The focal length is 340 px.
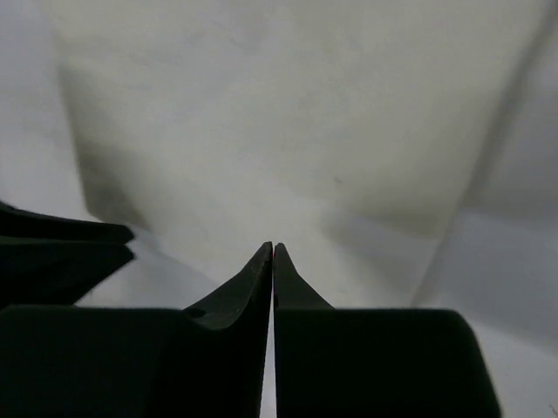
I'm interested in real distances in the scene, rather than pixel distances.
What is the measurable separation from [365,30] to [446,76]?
35 mm

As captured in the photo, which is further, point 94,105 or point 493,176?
point 94,105

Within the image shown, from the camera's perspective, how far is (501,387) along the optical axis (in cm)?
16.7

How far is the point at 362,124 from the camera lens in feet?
0.479

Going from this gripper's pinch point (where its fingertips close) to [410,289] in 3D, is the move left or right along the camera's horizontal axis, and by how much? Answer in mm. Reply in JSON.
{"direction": "right", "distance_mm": 68}

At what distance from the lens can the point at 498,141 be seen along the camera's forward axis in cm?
12.1

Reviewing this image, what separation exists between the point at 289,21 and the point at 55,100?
0.231 metres

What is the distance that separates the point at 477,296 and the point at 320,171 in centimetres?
9.2

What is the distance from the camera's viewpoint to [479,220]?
0.450 ft

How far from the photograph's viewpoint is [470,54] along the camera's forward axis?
0.114m

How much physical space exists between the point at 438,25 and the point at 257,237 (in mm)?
146

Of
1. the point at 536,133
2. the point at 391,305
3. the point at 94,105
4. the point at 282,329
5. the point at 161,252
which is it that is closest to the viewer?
the point at 282,329

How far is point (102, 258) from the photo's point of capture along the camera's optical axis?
226mm

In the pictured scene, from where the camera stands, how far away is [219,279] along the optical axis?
0.260 metres

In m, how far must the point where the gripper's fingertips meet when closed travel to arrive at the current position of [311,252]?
0.051

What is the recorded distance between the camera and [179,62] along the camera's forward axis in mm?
185

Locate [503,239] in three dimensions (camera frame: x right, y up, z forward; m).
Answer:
(0.087, -0.013, 0.135)

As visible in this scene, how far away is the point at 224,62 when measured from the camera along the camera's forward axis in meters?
0.169

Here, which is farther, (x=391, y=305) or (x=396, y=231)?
(x=391, y=305)

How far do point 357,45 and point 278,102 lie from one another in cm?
4.6

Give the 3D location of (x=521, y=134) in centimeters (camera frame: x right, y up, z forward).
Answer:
(8.1, 2.5, 11.7)

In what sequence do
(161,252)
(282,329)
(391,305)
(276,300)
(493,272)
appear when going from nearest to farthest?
(282,329) < (276,300) < (493,272) < (391,305) < (161,252)

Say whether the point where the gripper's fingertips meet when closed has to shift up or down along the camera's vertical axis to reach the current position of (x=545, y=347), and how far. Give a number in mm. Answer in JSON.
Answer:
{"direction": "down", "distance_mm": 42}

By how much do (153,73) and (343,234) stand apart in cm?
14.5

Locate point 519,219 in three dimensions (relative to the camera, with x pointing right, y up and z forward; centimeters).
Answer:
(8.9, -0.5, 12.9)

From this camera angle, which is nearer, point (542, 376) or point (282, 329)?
point (282, 329)

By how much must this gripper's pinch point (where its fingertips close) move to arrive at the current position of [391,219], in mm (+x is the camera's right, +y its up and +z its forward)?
(55, 13, 9)
